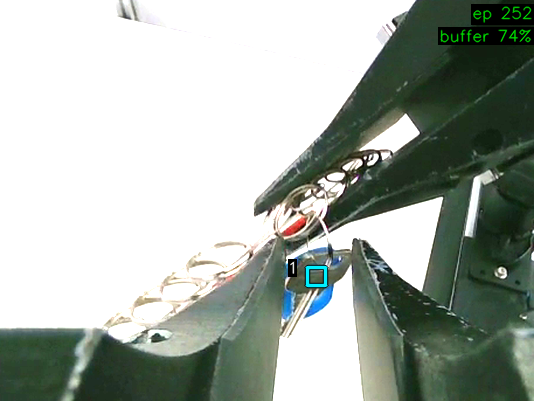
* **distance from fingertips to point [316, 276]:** 0.8 in
